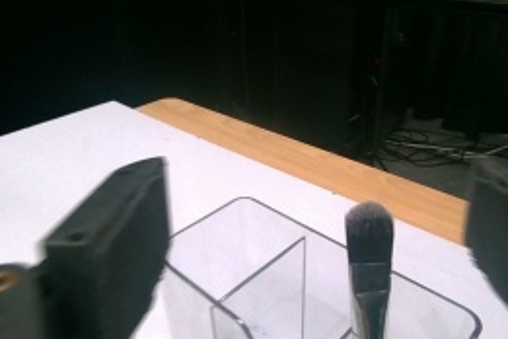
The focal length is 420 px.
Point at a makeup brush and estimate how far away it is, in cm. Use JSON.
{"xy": [368, 302], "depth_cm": 17.1}
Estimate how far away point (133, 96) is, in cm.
123.9
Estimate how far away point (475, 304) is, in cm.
29.2
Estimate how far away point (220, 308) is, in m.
0.163
